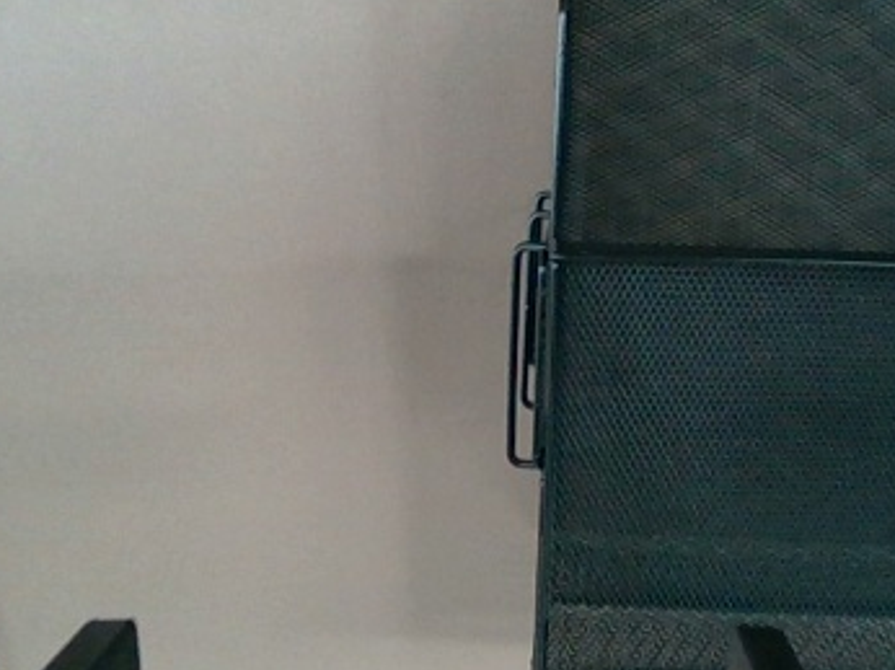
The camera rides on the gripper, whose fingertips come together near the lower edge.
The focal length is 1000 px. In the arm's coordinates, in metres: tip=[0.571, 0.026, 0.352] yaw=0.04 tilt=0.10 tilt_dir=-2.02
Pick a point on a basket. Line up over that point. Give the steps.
Basket: at (875, 335)
Going straight down, the gripper lands at: (507, 298)
Offset right in the picture ~ 0.184 m
Offset up in the picture ~ -0.038 m
Picture right, in the arm's axes = (cos(yaw), sin(yaw)) = (cos(0.04), sin(0.04)) = (0.999, 0.040)
Picture up, in the arm's axes = (-sin(yaw), cos(yaw)) = (-0.040, 0.999)
Move = offset right * picture right + offset up * picture up = 0.184 * (0.999, 0.040) + (-0.038) * (-0.040, 0.999) = (0.185, -0.031) m
New position = tip + move = (0.571, 0.026) + (0.185, -0.031) = (0.756, -0.005) m
Length of the move = sqrt(0.185**2 + (-0.031)**2) = 0.188 m
Lined up to begin with (within 0.02 m)? 0.188 >= 0.02, so no
